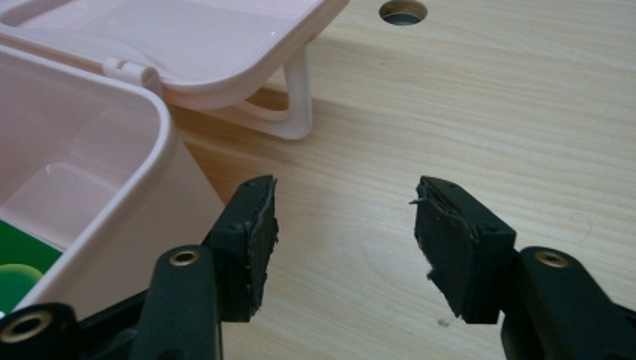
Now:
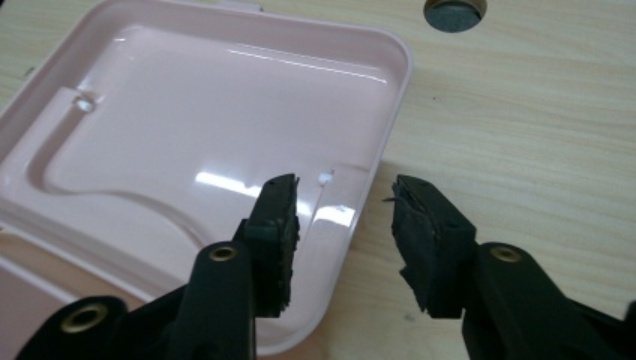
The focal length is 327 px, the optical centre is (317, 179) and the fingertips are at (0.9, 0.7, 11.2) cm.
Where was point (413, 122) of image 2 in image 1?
[362, 78]
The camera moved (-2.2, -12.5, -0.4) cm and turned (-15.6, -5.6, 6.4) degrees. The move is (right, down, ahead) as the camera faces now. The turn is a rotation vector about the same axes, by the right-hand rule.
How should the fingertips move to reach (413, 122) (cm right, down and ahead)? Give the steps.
Match in image 1: (362, 78)
Lens distortion: small
Corrected for the turn = (362, 78) rotated by (15.6, 5.6, -6.4) degrees = (385, -42)
Parallax in y = -42 - 122 = -164 px
Pixels from centre = -42 - 179 = -221 px
Depth = (focal length * move down - pixels from centre * move ahead) / parallax = (327 * (-12.5) - (-221) * (-0.4)) / (-164) = (-4087.5 - 88.4) / (-164) = -4175.9 / (-164) = 25.5 cm
Right of the camera = (x - centre x) * depth / focal length = (413 - 317) * 25.5 / 327 = 7.5 cm
Down from the camera = (y - centre y) * depth / focal length = (122 - 179) * 25.5 / 327 = -4.4 cm
From the fingertips = (right, down, depth) - fingertips = (7.5, -4.4, 25.5) - (0.9, 0.7, 11.2) = (6.6, -5.1, 14.3) cm
Would the fingertips close on that exact spot? no
